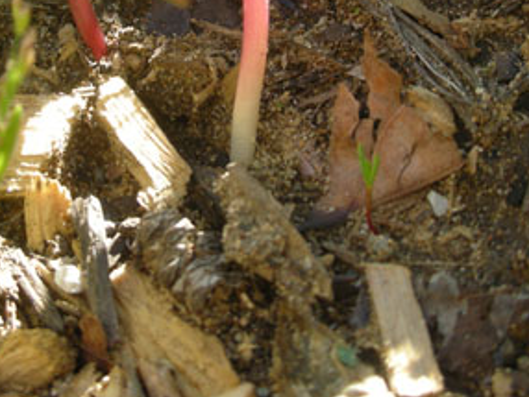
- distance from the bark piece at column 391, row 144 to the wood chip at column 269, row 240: 4.0 cm
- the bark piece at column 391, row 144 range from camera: 27.0 cm
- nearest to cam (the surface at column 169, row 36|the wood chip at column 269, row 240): The wood chip at column 269, row 240
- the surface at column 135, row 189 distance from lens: 27.1 cm
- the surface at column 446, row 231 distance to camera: 25.8 cm
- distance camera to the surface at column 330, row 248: 25.7 cm
